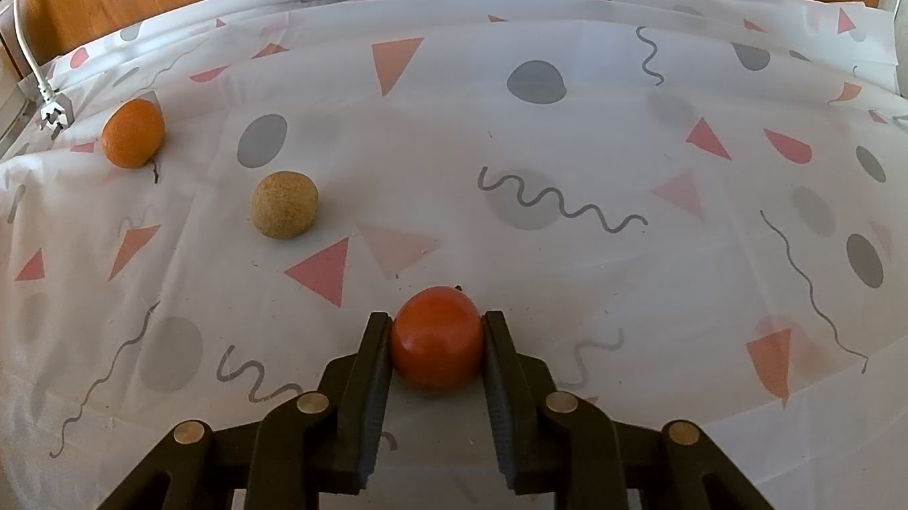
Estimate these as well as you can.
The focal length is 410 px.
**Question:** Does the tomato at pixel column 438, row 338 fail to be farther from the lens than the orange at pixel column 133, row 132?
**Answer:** yes

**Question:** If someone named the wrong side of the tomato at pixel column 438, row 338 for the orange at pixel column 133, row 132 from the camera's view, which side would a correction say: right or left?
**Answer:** left

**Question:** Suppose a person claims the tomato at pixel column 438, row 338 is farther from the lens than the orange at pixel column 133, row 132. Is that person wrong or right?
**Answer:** wrong

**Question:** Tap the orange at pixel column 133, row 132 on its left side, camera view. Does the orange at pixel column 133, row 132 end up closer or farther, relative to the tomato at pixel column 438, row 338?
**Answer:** closer

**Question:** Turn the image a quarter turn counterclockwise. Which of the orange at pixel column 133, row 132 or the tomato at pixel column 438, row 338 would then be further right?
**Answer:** the tomato

